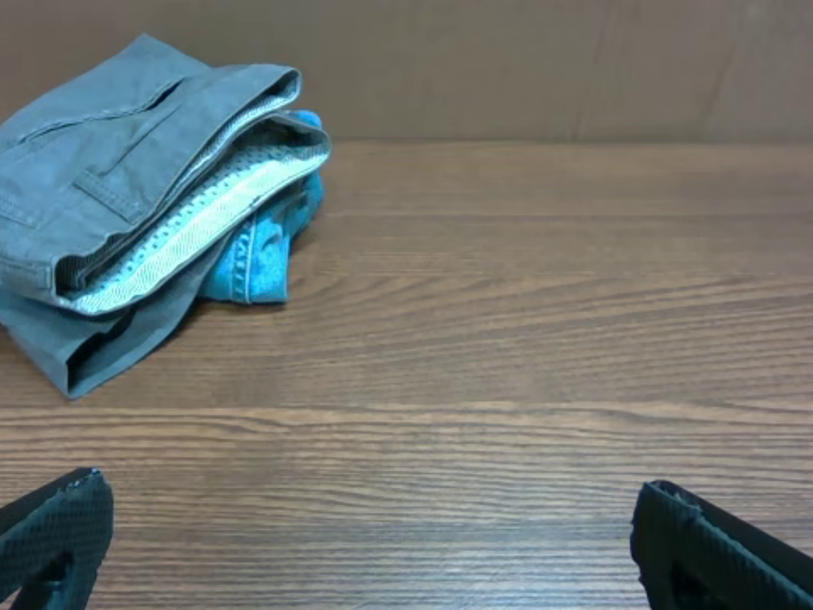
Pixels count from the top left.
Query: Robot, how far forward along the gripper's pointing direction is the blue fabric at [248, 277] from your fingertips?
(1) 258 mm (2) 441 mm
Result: (1) 258 mm
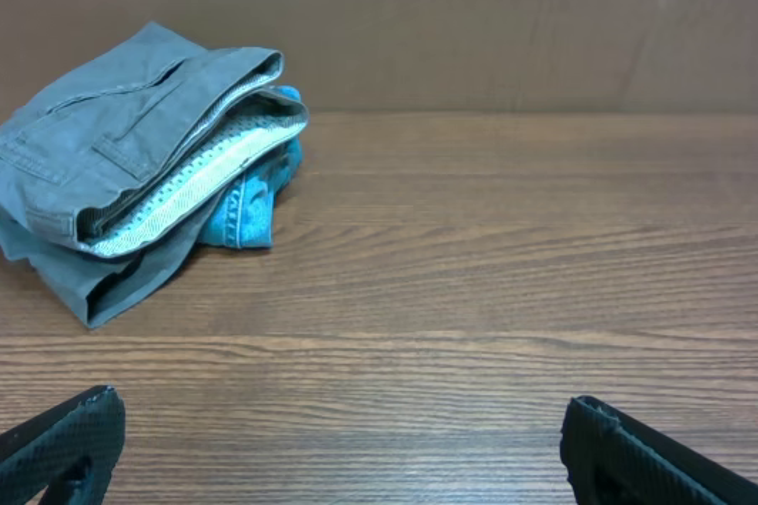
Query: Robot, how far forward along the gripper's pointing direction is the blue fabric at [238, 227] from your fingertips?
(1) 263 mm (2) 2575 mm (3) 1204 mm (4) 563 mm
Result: (1) 263 mm
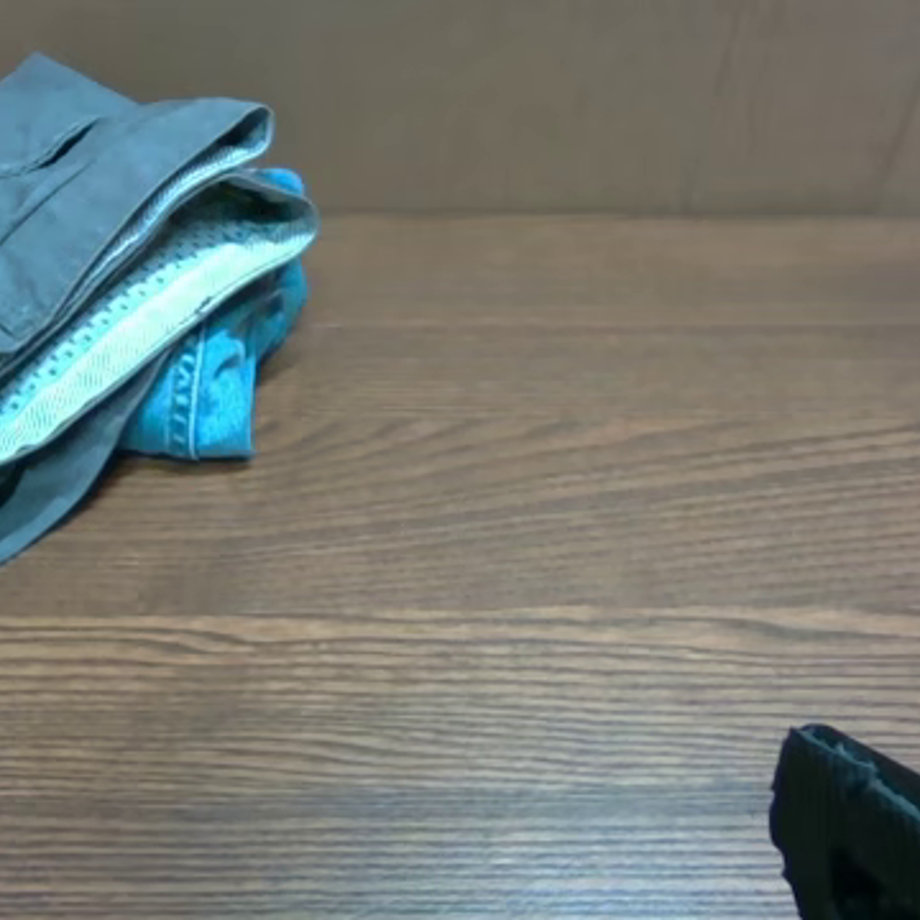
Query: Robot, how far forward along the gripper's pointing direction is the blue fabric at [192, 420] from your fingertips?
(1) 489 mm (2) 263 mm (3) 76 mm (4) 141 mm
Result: (2) 263 mm
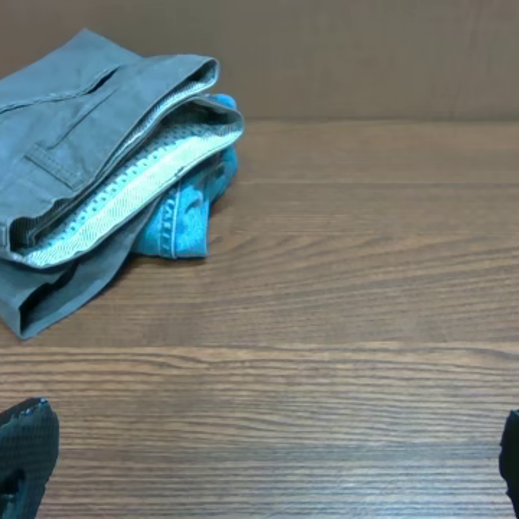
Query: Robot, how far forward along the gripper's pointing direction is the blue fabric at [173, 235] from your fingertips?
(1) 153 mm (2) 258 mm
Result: (2) 258 mm
